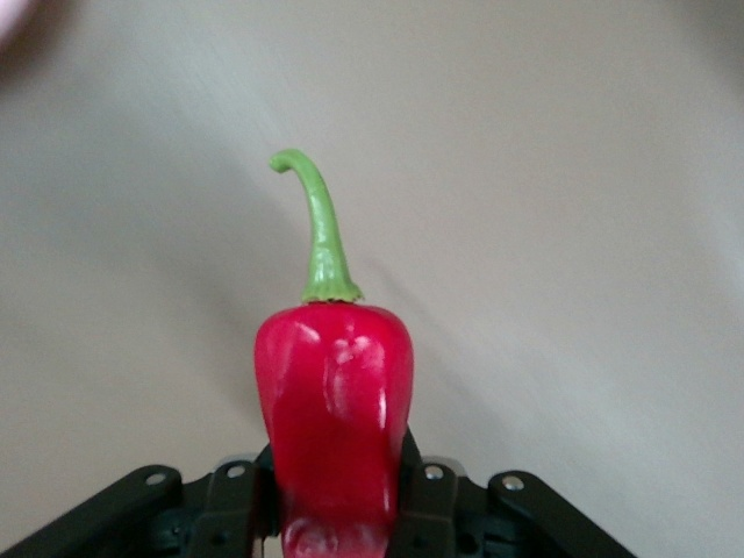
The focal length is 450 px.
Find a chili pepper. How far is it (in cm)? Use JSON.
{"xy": [334, 357], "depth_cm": 11.2}
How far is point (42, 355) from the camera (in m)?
0.276
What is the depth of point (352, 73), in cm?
27.3
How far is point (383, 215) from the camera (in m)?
0.278
